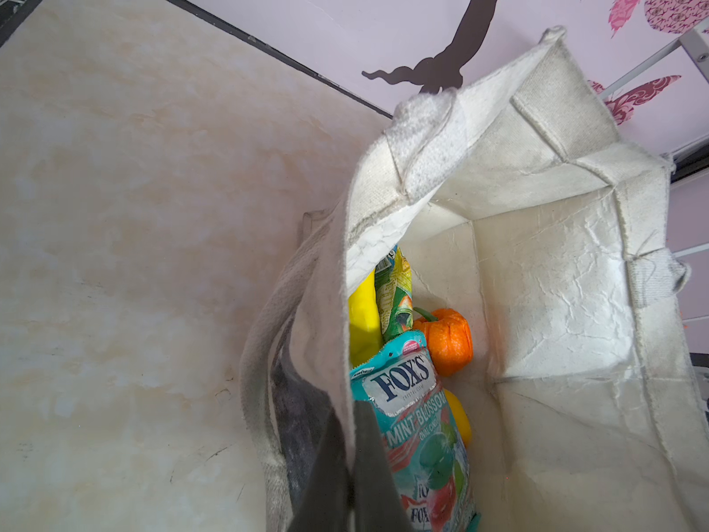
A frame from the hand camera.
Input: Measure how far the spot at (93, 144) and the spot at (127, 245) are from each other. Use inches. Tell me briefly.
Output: Straight-line distance, the spot at (93, 144) to the spot at (127, 245): 4 inches.
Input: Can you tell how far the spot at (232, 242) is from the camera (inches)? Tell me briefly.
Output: Along the camera's viewing axis, the spot at (232, 242) is 13 inches out.
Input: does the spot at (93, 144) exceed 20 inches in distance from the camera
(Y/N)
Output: N
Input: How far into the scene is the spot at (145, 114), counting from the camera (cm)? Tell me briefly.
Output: The spot at (145, 114) is at a depth of 34 centimetres.
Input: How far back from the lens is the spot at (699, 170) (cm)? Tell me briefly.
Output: The range from the camera to the spot at (699, 170) is 68 centimetres.
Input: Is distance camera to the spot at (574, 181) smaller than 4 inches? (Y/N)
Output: N
